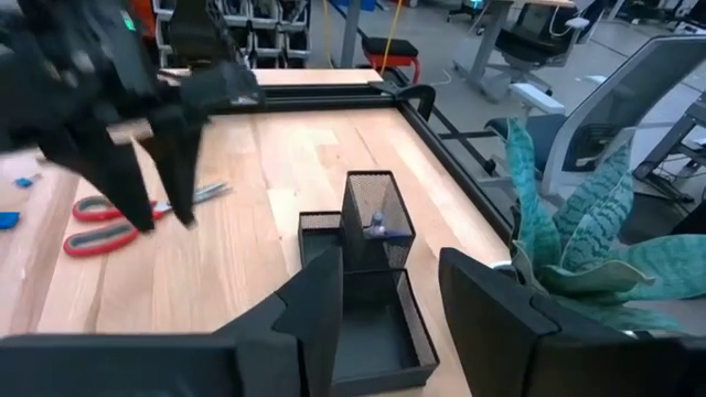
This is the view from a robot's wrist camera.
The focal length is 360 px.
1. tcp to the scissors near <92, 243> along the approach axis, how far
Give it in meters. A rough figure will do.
0.26 m
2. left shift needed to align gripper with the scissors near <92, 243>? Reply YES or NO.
YES
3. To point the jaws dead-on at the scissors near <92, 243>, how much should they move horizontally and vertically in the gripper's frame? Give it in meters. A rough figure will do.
0.30 m to the left and 0.13 m down
